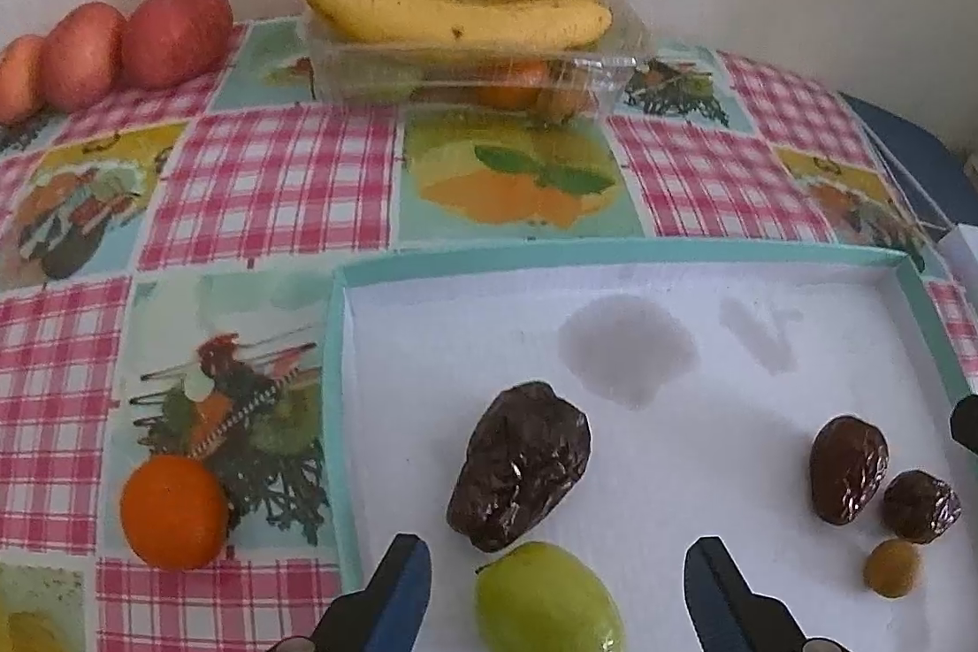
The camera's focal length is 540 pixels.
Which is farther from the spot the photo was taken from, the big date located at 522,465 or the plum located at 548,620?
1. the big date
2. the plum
1. the big date

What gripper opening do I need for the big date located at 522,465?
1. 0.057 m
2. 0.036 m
2. 0.036 m

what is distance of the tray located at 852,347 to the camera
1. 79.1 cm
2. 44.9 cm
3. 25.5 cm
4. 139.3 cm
3. 25.5 cm

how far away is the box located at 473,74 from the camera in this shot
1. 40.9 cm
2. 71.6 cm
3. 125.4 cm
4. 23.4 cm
4. 23.4 cm

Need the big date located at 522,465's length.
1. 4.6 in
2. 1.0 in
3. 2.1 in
3. 2.1 in

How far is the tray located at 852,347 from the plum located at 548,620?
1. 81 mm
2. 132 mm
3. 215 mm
3. 215 mm

